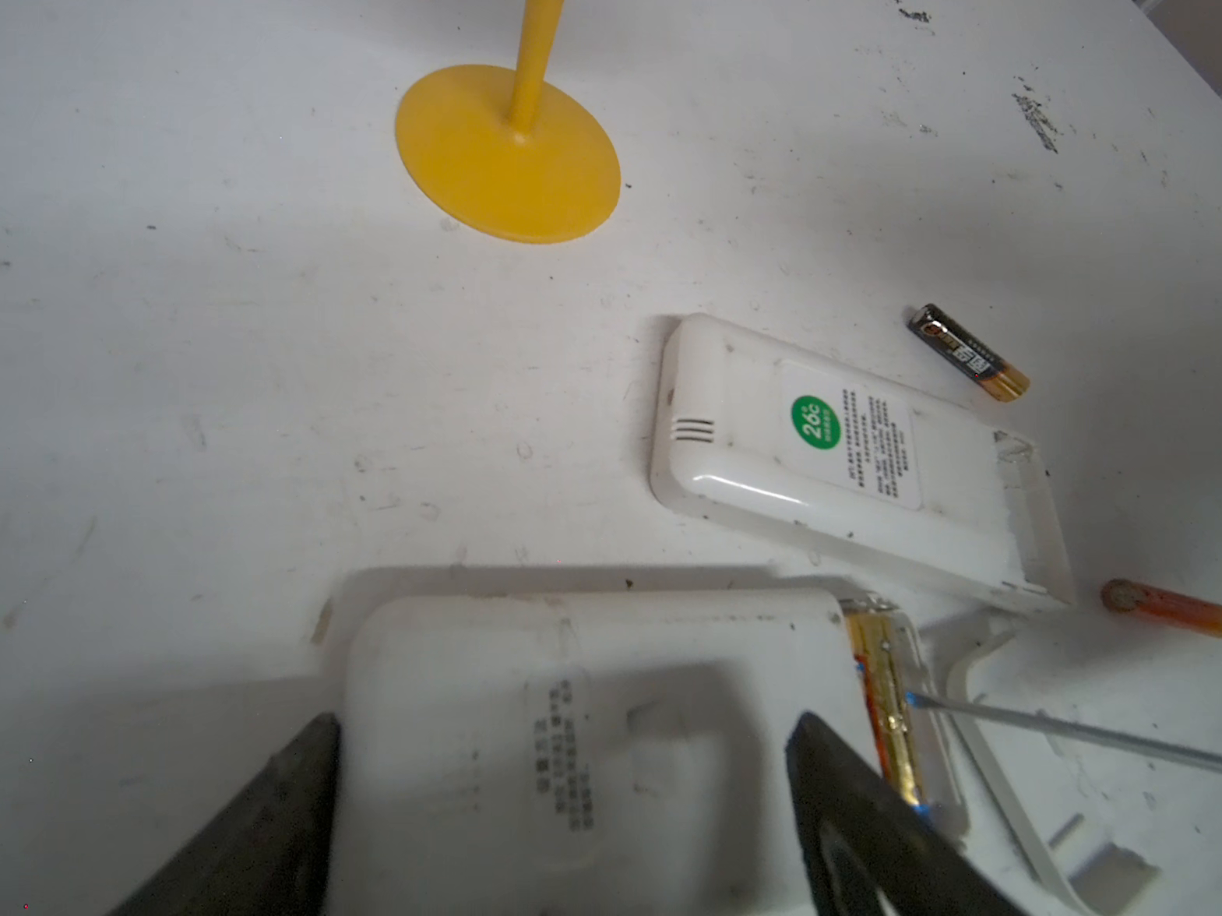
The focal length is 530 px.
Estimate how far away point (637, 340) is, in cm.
15.6
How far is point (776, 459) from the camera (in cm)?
13.1
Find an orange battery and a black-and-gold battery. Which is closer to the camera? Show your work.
Orange battery: pixel (1135, 599), depth ≈ 15.9 cm
Black-and-gold battery: pixel (974, 359), depth ≈ 18.7 cm
Compare the depths: 15.9 < 18.7
Closer to the camera: orange battery
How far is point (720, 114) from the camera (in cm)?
21.7
